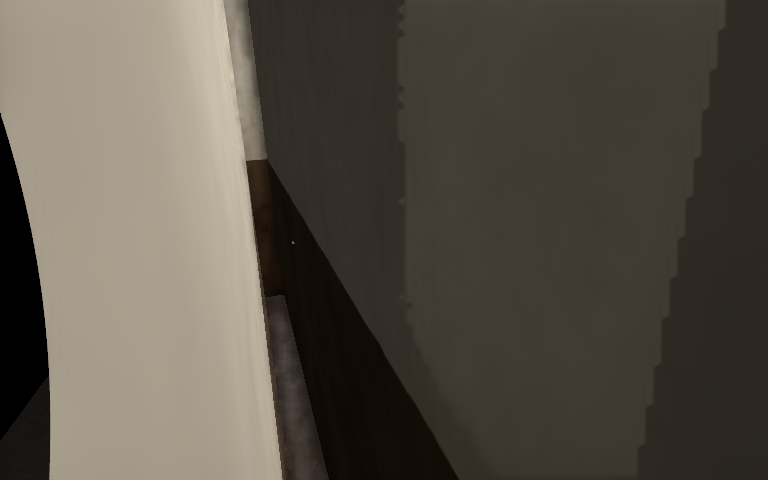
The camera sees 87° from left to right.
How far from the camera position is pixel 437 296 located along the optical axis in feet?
1.248

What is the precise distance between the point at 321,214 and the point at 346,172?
12.69 inches

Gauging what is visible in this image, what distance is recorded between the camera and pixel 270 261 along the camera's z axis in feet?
11.148

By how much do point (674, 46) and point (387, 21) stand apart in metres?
0.317

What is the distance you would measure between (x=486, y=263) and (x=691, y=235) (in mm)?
146

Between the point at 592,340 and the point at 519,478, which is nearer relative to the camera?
the point at 592,340

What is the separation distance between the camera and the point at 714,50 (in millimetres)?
135

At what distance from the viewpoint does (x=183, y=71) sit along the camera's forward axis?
0.220ft

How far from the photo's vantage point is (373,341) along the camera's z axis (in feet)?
2.113

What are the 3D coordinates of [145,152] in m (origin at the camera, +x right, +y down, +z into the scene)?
(-0.020, -0.007, 0.034)

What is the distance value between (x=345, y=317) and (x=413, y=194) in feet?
1.656

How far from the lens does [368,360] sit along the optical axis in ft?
2.286

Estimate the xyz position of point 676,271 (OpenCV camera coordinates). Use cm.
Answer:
(11.3, 1.2, 15.8)

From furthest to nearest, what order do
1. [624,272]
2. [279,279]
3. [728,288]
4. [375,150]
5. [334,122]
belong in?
[279,279] → [334,122] → [375,150] → [624,272] → [728,288]

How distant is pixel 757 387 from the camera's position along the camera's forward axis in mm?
136

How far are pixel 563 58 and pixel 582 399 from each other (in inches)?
6.86

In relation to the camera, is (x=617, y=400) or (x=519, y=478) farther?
(x=519, y=478)

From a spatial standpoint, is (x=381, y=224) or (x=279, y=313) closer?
(x=381, y=224)

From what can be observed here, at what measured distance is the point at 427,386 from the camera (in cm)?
43.8

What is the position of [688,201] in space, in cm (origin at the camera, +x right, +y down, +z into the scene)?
(11.2, -1.4, 15.0)

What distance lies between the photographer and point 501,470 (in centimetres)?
30.9

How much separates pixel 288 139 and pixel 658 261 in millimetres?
1425

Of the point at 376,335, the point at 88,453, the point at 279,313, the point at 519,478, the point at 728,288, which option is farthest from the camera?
the point at 279,313
